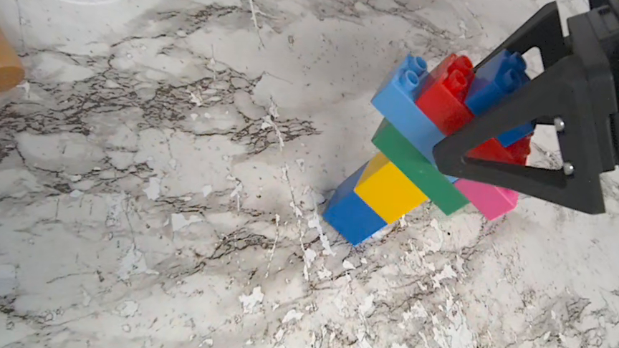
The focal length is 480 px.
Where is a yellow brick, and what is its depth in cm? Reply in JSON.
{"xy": [387, 191], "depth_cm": 28.1}
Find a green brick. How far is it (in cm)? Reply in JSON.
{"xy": [387, 140], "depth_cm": 25.4}
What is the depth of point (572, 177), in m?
0.202
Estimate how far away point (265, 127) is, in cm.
34.1
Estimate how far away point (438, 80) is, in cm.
22.9
